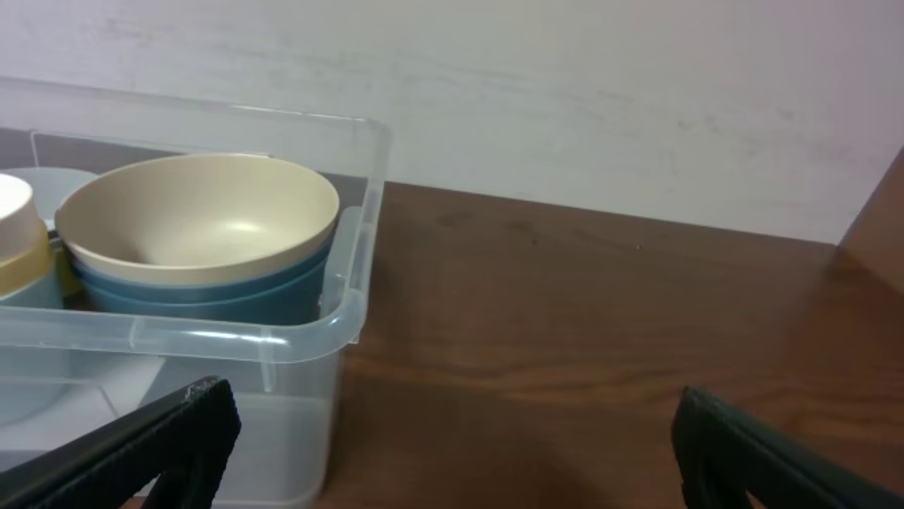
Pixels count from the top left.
Measured along the approach axis, the fingertips are short of the container @ (76, 127) by 29.6 cm.
Relative to the jaws, the side-to-side position of the container @ (76, 127) is 29.8 cm to the left.
